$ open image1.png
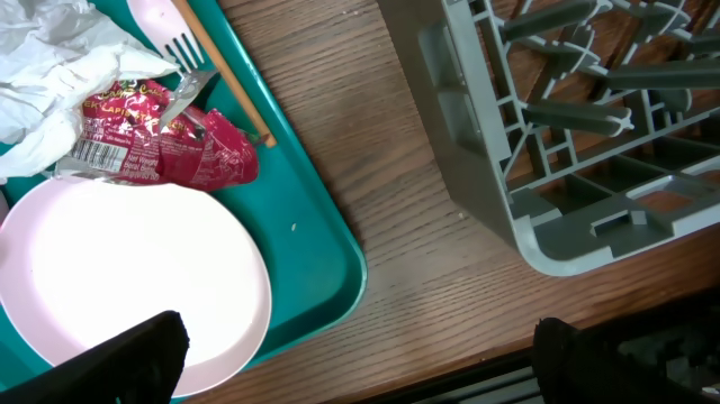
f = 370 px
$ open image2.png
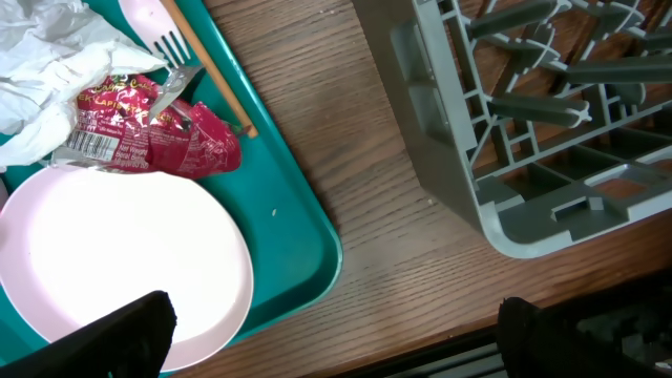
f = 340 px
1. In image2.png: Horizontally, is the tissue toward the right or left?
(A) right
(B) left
B
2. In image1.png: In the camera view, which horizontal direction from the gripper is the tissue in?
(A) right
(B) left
B
